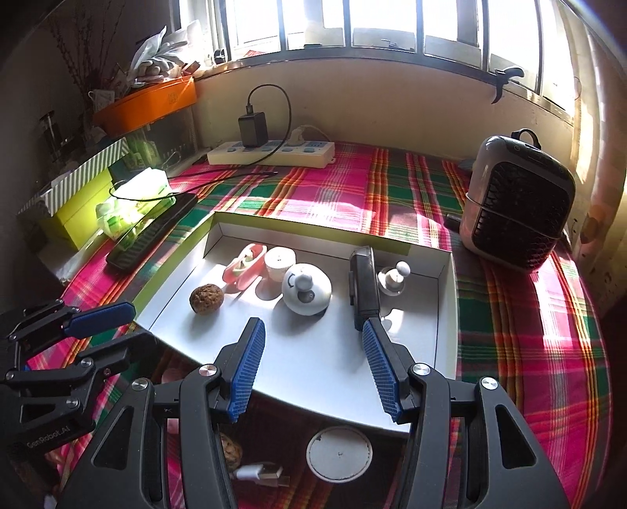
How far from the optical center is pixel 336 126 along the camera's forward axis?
454 mm

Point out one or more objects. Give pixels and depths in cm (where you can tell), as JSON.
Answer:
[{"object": "USB plug", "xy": [265, 476]}, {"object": "small white knob", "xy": [394, 276], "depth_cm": 18.6}, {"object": "dome", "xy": [306, 290], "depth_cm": 18.3}, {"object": "box floor", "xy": [415, 345], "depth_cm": 16.4}, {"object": "white disc", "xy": [339, 454], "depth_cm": 9.4}]

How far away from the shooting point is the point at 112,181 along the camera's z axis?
1.138 feet

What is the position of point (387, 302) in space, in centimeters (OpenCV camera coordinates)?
(6.4, 3.3, 19.3)

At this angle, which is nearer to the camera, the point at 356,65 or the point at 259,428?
the point at 259,428

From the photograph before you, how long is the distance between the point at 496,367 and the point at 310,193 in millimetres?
298

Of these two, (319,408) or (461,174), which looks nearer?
(319,408)

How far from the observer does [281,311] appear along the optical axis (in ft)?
0.64

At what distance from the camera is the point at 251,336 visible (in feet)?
0.33

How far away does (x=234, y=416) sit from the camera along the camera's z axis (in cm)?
6.4

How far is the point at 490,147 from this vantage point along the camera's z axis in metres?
0.16

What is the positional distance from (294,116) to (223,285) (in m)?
0.42

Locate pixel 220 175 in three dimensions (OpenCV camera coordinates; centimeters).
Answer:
(-16.7, -16.1, 40.2)

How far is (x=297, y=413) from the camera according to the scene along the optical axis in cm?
13.7

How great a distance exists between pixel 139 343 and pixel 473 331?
246 mm

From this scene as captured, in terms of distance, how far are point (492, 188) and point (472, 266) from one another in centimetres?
8.6

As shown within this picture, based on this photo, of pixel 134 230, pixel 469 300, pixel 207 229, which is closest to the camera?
pixel 469 300

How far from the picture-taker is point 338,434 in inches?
4.04
